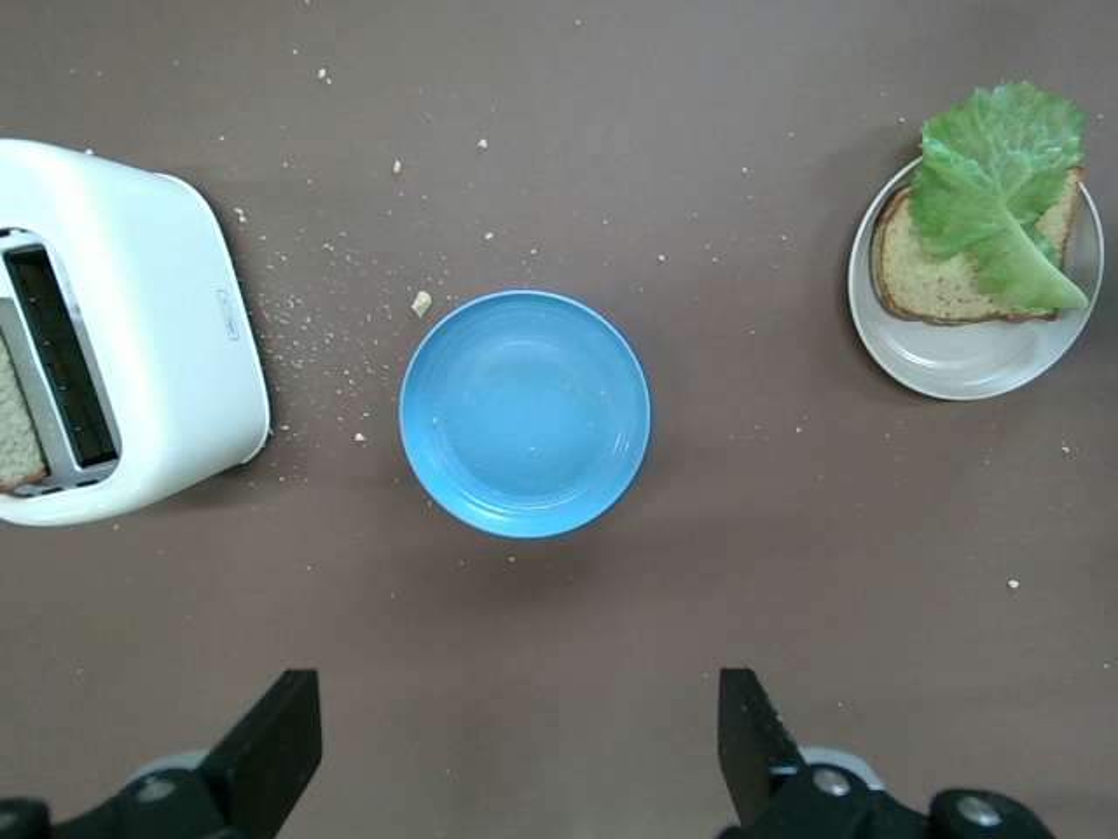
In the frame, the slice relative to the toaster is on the right.
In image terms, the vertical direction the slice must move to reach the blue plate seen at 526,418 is down.
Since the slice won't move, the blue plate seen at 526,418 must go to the right in the image to meet it.
